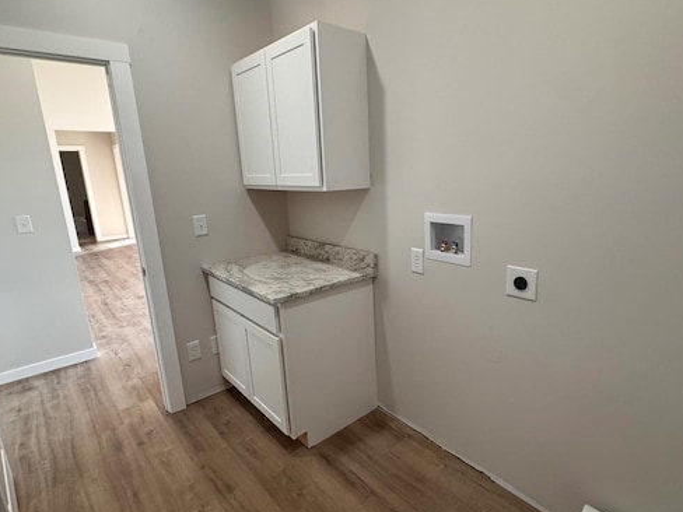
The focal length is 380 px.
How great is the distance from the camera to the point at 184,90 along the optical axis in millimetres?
2259

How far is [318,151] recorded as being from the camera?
1.84 m

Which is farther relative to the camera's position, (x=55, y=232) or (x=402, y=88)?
(x=55, y=232)

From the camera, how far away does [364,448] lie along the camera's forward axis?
201cm

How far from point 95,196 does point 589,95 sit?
9.66 m

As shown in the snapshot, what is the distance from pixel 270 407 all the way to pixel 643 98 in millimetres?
2075

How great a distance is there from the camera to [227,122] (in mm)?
2432

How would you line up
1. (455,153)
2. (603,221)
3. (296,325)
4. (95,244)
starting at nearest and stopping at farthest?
(603,221)
(455,153)
(296,325)
(95,244)

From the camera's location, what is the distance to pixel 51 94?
19.0ft

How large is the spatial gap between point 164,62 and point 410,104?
4.68 feet

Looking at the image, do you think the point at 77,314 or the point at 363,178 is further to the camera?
the point at 77,314

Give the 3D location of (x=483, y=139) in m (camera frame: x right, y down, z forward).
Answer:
(0.57, -0.47, 1.47)

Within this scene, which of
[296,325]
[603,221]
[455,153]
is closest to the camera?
[603,221]

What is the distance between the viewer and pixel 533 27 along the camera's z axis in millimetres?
1255

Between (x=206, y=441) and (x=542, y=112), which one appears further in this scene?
(x=206, y=441)

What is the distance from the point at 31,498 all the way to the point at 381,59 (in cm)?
268

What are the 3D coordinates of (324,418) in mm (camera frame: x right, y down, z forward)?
(-86, 896, 2072)

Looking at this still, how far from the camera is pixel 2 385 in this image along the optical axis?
2976 mm

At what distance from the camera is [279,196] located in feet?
8.94

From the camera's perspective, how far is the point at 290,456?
1998 mm

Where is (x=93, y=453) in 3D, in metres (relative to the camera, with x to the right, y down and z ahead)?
(-1.34, 1.08, 2.15)

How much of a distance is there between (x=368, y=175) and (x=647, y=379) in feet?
4.80

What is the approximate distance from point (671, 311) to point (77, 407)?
3.25 metres
